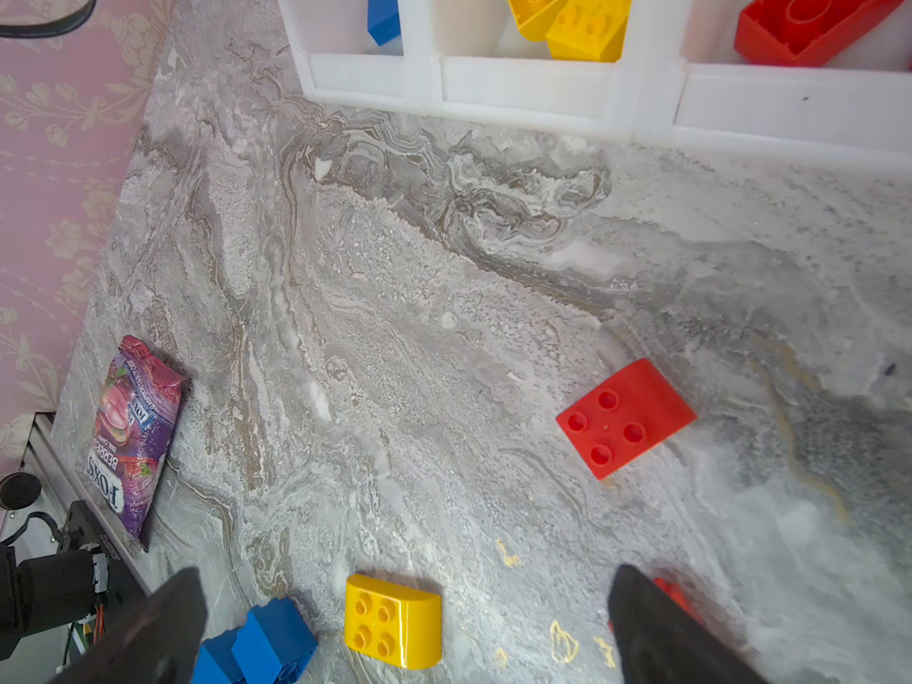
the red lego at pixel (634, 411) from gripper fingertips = 13.4 centimetres
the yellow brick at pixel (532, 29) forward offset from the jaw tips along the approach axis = 21.6 centimetres
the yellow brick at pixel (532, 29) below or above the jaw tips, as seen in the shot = above
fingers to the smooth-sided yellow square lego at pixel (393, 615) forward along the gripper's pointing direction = 8.0 centimetres
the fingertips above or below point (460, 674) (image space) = above
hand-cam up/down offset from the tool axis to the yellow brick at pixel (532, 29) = up by 13.5 centimetres
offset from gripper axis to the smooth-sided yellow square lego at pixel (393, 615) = left by 0.3 centimetres; down by 13.3 centimetres
